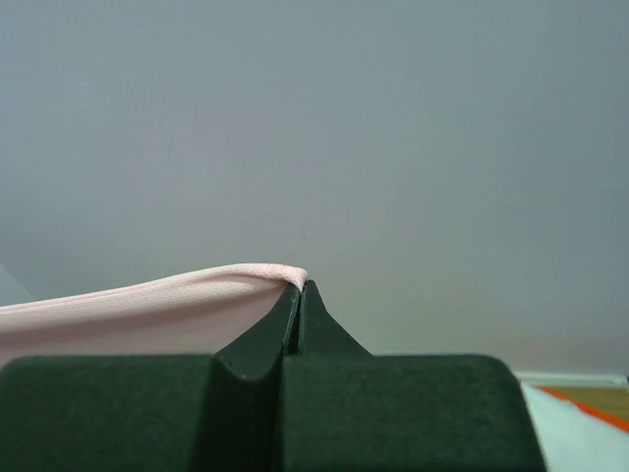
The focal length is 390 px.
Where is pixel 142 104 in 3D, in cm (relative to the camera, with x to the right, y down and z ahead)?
(-23.4, -17.8, 51.2)

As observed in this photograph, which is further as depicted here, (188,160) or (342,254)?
(342,254)

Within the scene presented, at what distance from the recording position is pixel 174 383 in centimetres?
3.3

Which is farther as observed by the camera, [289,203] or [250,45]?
[289,203]

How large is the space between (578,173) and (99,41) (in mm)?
606

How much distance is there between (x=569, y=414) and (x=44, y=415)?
27.29 inches

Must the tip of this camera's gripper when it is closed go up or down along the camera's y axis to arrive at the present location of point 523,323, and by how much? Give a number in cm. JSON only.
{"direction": "down", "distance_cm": 11.9}

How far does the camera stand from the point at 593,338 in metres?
0.620

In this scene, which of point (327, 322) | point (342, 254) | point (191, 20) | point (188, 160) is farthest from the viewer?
point (342, 254)

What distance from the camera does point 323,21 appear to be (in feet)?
1.351

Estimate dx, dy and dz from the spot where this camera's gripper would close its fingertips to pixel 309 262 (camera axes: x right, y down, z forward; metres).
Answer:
(-0.007, 0.019, 0.481)

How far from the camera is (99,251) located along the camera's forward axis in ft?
2.333

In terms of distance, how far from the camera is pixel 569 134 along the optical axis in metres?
0.434

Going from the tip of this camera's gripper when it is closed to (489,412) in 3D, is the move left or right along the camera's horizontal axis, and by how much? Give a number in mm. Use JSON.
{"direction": "right", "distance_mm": 20}

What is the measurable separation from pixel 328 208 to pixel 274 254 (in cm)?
13.3

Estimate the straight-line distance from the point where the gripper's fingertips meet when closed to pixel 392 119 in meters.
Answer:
0.367

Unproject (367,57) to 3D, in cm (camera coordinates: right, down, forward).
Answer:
(5.5, -20.0, 42.6)

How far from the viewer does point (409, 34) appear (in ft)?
1.326

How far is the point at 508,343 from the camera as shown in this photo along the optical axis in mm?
663

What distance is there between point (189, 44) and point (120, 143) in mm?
192

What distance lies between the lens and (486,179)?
1.596 feet

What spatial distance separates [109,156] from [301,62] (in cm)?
33.1

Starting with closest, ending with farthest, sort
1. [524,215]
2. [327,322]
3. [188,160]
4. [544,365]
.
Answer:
[327,322] < [524,215] < [188,160] < [544,365]

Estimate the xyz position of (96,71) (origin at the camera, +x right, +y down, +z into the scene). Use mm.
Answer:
(-286, -216, 494)

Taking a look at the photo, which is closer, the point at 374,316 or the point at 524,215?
the point at 524,215

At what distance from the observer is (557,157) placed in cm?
45.3

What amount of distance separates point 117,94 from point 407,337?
60.1 centimetres
